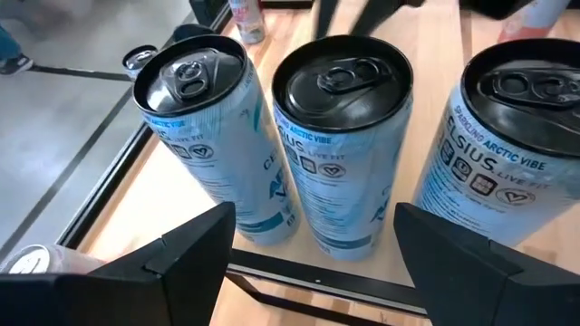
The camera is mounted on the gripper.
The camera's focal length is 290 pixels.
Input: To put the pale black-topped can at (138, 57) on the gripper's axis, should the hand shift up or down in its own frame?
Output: To aim directly at the pale black-topped can at (138, 57), the end effector must shift, in its own frame, up.
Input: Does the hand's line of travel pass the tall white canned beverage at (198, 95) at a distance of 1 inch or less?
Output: no
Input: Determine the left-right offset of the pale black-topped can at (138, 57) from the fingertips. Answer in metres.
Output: Roughly 0.232 metres left for the pale black-topped can at (138, 57).
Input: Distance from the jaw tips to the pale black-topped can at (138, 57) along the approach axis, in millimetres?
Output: The pale black-topped can at (138, 57): 348 millimetres.
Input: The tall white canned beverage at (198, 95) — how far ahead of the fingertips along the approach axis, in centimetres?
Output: Estimated 3.3 centimetres.
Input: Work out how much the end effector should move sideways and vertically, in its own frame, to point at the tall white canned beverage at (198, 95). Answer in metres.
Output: To center the tall white canned beverage at (198, 95) on the tool axis, the gripper moves 0.051 metres left and 0.041 metres up.
